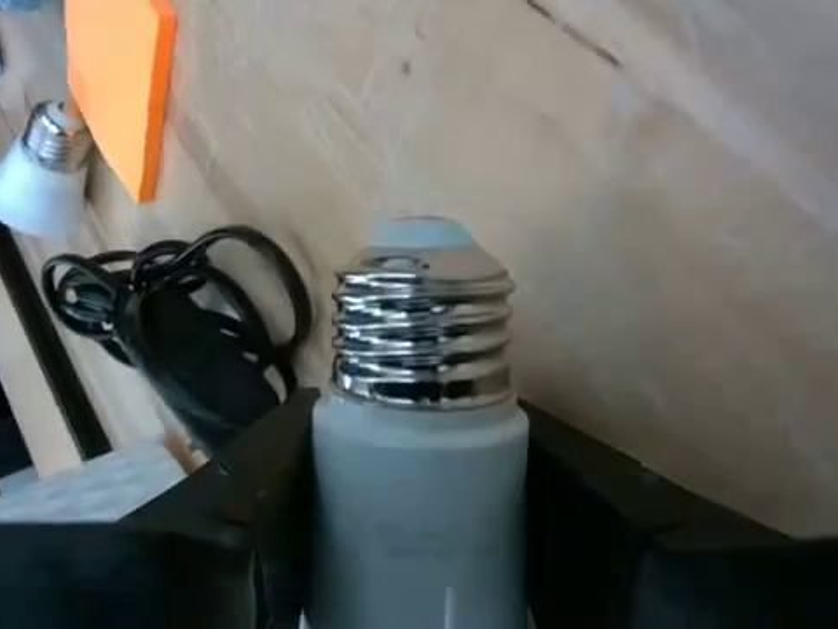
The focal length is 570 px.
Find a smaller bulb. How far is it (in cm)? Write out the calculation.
Location: (35, 172)
Edge pixels: (26, 234), (43, 102)
Span in the image = √((43 − 26)² + (234 − 102)²) = 133 px
True span ≈ 6.3 cm
Distance from the camera = focal length × true span ÷ span in the image = 570 × 6.3 ÷ 133 = 27.0 cm
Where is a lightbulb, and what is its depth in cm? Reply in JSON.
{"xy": [419, 435], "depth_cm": 7.4}
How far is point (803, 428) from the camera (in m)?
0.076
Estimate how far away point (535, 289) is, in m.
0.103
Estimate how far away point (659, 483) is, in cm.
6.8
